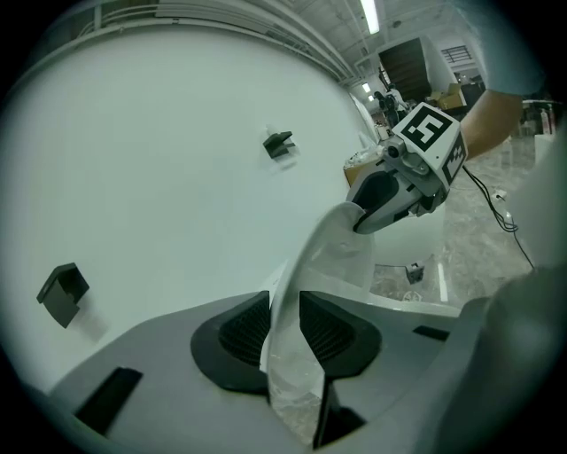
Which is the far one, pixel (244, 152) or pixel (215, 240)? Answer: pixel (244, 152)
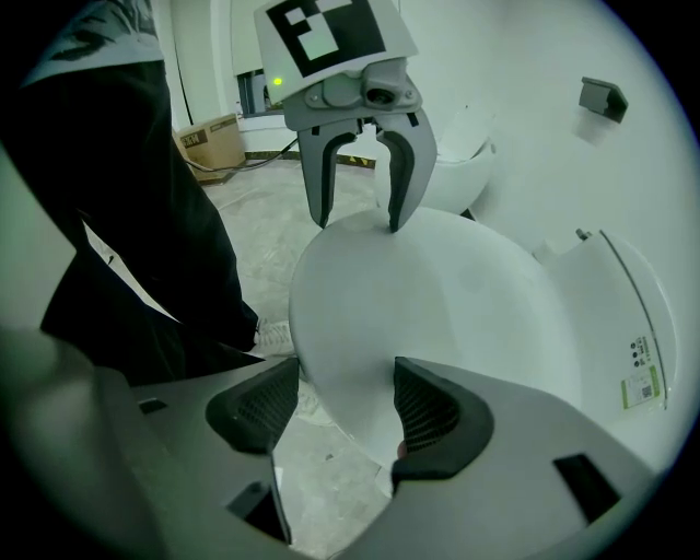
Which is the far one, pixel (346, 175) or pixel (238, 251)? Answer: pixel (346, 175)
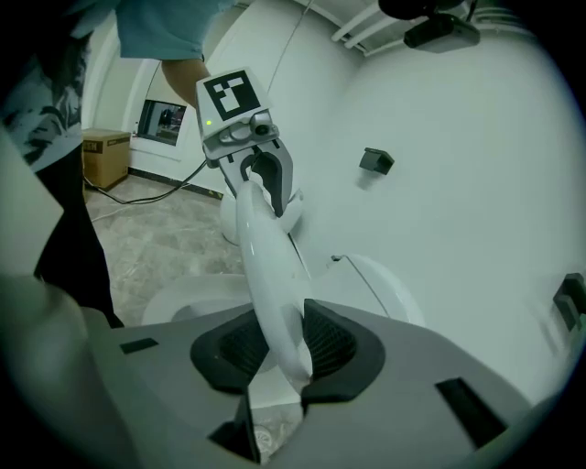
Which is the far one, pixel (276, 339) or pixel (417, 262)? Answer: pixel (417, 262)
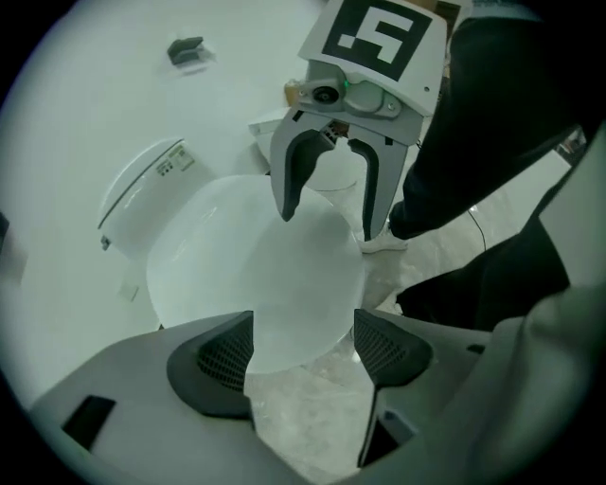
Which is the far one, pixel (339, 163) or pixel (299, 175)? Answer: pixel (339, 163)
